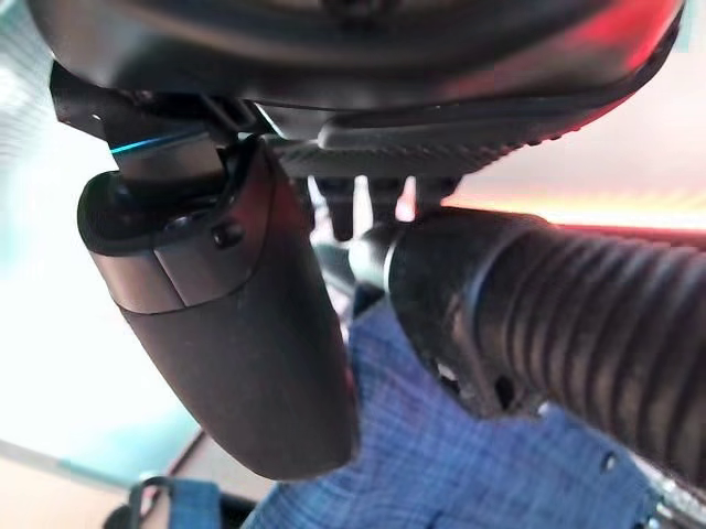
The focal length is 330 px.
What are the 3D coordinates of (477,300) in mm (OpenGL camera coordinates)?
(31, -6, -81)

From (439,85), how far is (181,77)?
0.123 ft

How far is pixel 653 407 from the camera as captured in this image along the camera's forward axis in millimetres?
58

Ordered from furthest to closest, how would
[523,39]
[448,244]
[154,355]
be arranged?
[448,244] > [154,355] > [523,39]

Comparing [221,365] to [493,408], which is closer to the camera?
[221,365]

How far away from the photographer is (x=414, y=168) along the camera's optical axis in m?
0.081

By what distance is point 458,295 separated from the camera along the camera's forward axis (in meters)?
0.084

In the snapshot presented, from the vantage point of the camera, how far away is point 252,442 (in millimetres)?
78

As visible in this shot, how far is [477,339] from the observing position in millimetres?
83

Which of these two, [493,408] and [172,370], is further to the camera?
[493,408]

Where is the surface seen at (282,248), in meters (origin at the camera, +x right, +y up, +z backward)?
(-0.013, 0.005, -0.063)

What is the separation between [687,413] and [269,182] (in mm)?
81

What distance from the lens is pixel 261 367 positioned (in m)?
0.068

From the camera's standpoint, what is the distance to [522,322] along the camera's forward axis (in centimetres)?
7.4

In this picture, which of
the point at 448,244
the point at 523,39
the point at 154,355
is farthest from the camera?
the point at 448,244

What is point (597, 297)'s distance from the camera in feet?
0.230

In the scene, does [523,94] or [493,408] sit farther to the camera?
[493,408]

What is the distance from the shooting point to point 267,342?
2.60 inches

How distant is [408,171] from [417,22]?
0.042 metres

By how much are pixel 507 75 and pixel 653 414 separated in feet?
0.206

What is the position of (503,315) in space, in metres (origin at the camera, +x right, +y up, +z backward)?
(0.035, -0.009, -0.078)

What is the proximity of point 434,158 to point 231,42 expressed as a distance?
1.89 inches
